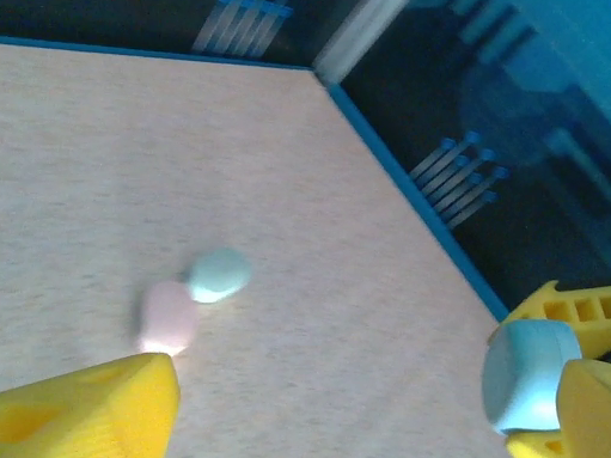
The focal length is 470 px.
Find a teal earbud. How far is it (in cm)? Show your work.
Pixel: (221, 275)
Opposite edges: (205, 253), (229, 296)
Size in the image = sqrt((229 - 205)**2 + (296 - 253)**2) = 49 px
Physical size ~ 4.3 cm
Depth = focal length * physical size / size in the image = 470 * 4.3 / 49 = 41.2 cm
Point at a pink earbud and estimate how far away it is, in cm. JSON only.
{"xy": [167, 316], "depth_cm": 35.6}
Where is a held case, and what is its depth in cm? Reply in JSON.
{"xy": [525, 377], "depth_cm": 16.6}
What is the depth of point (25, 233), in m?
0.35
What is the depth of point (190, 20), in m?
0.59
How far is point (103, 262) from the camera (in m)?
0.37
